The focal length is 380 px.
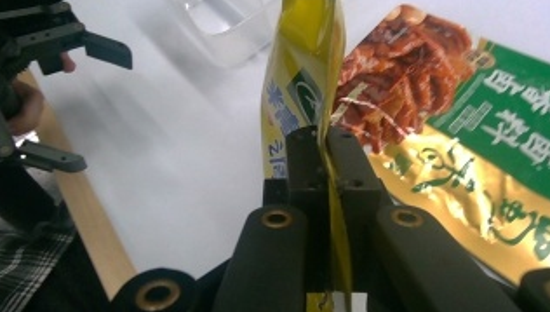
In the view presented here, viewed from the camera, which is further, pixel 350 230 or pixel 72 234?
pixel 72 234

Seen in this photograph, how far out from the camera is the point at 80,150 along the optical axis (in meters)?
0.367

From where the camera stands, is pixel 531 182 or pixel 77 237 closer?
pixel 531 182

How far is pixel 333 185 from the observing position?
81mm

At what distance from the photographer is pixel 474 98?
0.280 m

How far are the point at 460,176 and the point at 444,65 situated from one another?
9.9 cm

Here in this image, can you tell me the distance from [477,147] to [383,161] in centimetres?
6.5

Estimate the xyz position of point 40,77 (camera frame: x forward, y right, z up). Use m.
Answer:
(0.433, -0.268, 0.090)

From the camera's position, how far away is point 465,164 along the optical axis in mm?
259

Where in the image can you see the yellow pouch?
[305,58]

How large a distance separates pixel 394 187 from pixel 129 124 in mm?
252

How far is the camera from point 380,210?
2.91 inches

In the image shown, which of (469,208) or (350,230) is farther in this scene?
(469,208)

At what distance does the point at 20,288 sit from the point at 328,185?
1.243 ft

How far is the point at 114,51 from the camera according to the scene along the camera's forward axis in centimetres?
31.0

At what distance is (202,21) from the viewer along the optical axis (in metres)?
0.415

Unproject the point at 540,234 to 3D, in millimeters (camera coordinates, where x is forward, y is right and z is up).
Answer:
(228, 162, -48)

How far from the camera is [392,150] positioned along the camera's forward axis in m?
0.279
